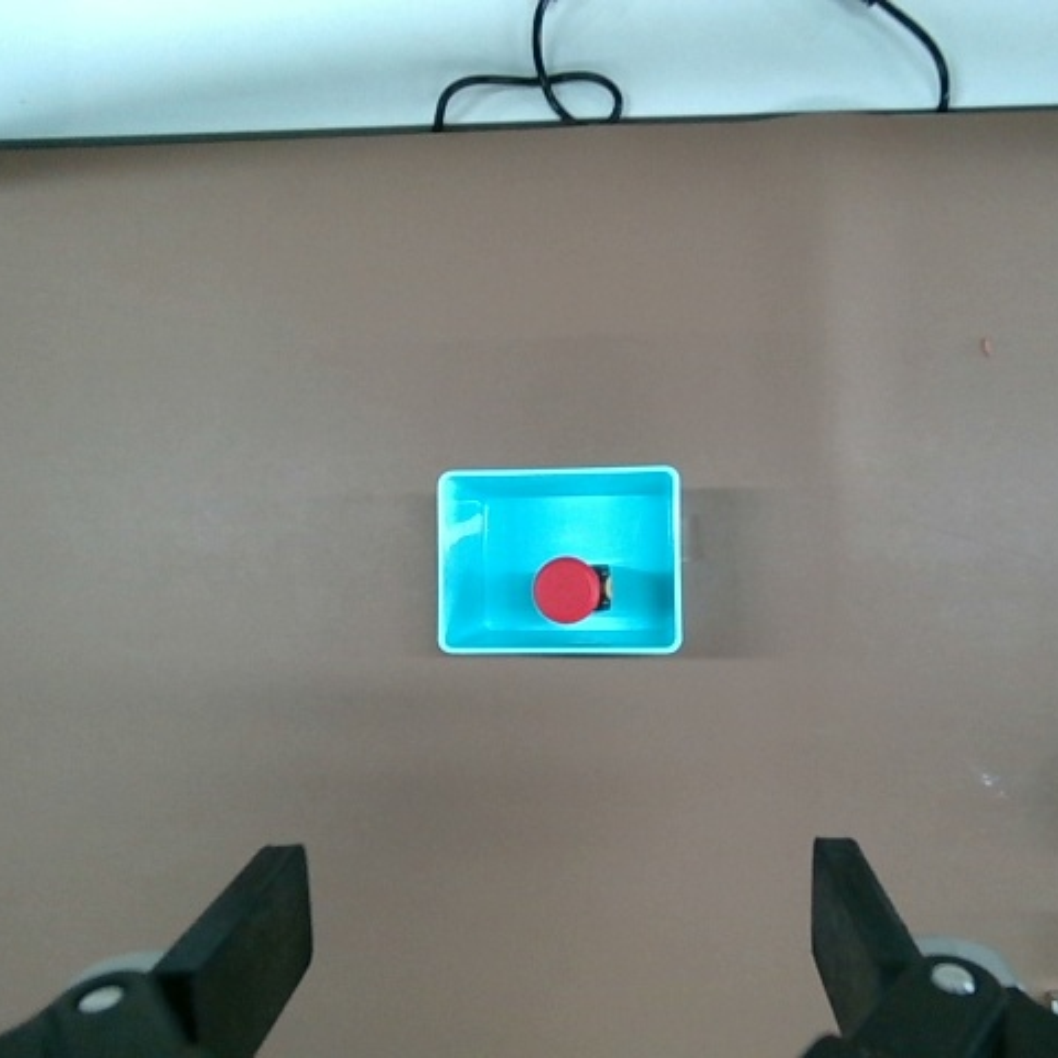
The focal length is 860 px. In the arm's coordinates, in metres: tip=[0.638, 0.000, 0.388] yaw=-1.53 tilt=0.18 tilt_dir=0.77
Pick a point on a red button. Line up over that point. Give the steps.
Red button: pixel (565, 585)
Spot straight below the gripper: (678, 658)
Gap right in the picture ≈ -0.060 m
Gap up in the picture ≈ 0.049 m
Picture right, in the arm's axes = (cos(yaw), sin(yaw)) = (cos(-1.53), sin(-1.53)) = (0.041, -0.999)
Picture up, in the arm's axes = (-sin(yaw), cos(yaw)) = (0.999, 0.041)
Move = gap right × picture right + gap up × picture up = -0.060 × (0.041, -0.999) + 0.049 × (0.999, 0.041) = (0.046, 0.062) m
Goal = tip + move = (0.638, 0.000) + (0.046, 0.062) = (0.684, 0.062) m
Distance to move = √(0.046² + 0.062²) = 0.077 m
Lined up to begin with (within 0.02 m)? 0.077 ≥ 0.02, so no
